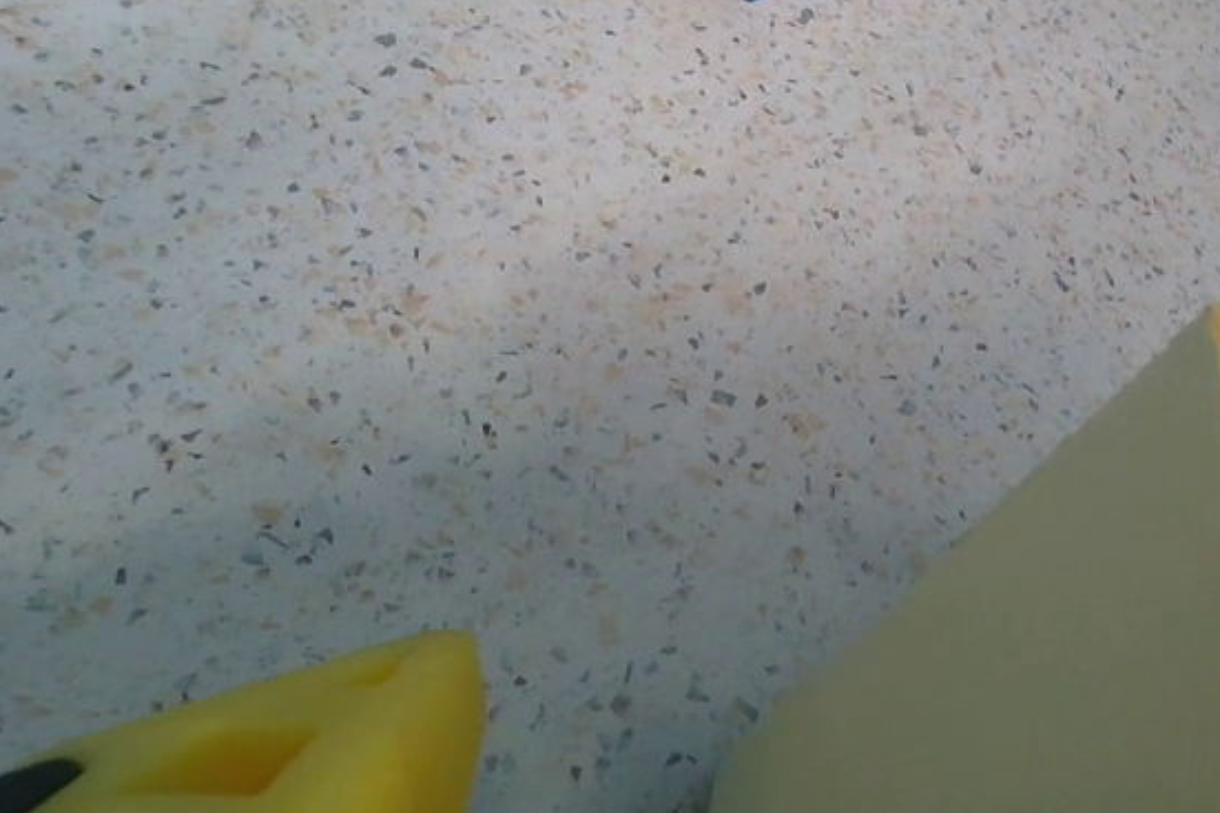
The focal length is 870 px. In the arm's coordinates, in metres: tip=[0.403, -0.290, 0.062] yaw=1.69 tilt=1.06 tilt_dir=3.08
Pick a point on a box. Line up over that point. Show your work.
Box: at (1101, 674)
Where the gripper would land: (618, 740)
Error right in the image ≈ 0.016 m
Error up in the image ≈ -0.006 m (measured in the arm's xy plane; from this camera angle, the point appears above the landing spot)
Image right, in the arm's axes = (cos(yaw), sin(yaw)) = (cos(1.69), sin(1.69)) = (-0.119, 0.993)
Image up, in the arm's axes = (-sin(yaw), cos(yaw)) = (-0.993, -0.119)
Move = error right × image right + error up × image up = 0.016 × (-0.119, 0.993) + (-0.006) × (-0.993, -0.119) = (0.004, 0.017) m
Goal = tip + move = (0.403, -0.290) + (0.004, 0.017) = (0.407, -0.273) m
Distance to move = √(0.004² + 0.017²) = 0.017 m
Lined up already (within 0.02 m)? 0.017 < 0.02, so yes
